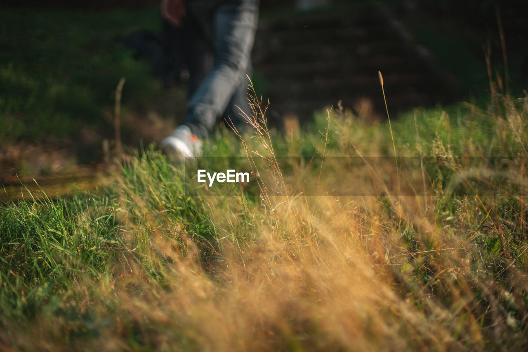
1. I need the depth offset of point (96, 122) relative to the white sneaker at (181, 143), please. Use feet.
2.5 ft
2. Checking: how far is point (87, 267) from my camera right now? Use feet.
4.4 ft
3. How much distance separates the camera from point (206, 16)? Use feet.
7.8 ft
